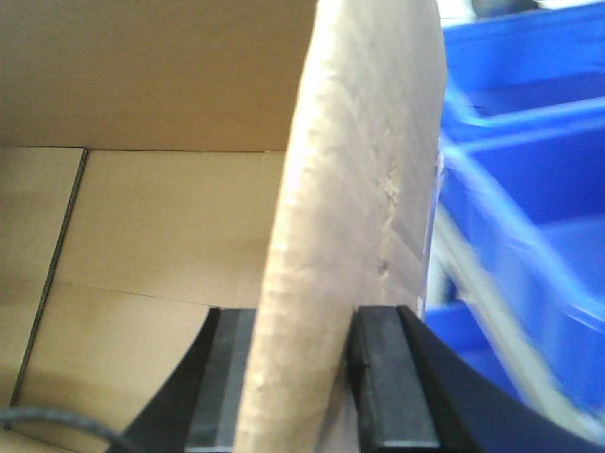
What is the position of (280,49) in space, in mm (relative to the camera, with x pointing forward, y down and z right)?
(251, -86, -11)

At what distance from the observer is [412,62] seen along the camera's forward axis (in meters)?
0.147

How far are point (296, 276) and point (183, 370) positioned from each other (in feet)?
0.100

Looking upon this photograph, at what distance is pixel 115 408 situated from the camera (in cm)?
33.5

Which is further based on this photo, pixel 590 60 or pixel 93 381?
pixel 590 60

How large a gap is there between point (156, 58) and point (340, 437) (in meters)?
0.234

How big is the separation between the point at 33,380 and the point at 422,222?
1.097 ft

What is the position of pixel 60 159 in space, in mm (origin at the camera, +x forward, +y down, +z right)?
(424, -45, -217)

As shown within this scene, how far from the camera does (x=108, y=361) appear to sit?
13.93 inches

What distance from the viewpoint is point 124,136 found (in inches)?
15.20

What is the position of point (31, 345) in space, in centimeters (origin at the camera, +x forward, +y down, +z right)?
(37.9, 11.0, -21.7)

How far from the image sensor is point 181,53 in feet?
0.864

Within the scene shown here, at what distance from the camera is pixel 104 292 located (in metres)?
0.376

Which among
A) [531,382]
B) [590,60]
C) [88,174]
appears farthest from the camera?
[590,60]

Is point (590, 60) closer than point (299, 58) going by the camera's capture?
No

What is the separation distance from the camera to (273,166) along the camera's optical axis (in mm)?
368

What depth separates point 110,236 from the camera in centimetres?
39.2

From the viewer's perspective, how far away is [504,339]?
2.149 feet

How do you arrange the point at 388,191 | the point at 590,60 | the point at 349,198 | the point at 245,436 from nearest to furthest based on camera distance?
1. the point at 245,436
2. the point at 349,198
3. the point at 388,191
4. the point at 590,60

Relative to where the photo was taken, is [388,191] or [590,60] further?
[590,60]

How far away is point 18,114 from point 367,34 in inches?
14.53

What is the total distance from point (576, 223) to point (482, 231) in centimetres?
22.0

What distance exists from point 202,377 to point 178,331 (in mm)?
278
